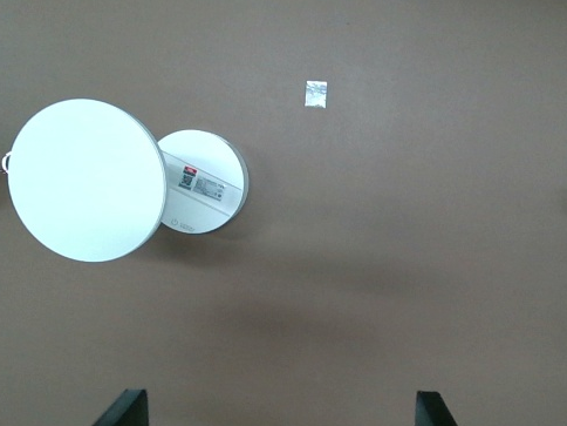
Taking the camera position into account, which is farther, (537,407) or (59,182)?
(537,407)

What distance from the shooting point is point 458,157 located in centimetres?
52.9

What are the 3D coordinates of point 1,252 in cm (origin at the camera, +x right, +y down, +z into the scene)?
(-34.8, 5.0, 57.9)

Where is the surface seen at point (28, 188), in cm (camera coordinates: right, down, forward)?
(-18.4, -1.7, 33.9)

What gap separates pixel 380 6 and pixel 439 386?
465 mm

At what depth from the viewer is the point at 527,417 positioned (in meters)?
0.551

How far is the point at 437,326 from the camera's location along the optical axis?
54.9cm

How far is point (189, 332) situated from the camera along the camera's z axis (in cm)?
57.2

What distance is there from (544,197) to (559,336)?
0.176m

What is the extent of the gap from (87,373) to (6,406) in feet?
0.388

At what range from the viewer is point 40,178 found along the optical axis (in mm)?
337

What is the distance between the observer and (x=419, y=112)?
527 mm

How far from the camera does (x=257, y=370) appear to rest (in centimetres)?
57.0

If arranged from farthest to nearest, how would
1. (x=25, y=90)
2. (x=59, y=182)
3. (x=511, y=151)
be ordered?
(x=25, y=90) > (x=511, y=151) > (x=59, y=182)

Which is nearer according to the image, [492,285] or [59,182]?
[59,182]

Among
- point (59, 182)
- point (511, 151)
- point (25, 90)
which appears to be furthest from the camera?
point (25, 90)

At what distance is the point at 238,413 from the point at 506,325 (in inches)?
14.08

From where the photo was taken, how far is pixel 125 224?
335 mm

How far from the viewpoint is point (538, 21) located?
1.666 ft

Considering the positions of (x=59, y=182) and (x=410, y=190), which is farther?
(x=410, y=190)

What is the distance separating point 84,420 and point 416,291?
458 mm

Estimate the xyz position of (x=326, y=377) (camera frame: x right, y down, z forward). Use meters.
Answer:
(0.054, 0.208, 0.565)

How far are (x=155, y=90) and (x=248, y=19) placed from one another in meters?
0.137
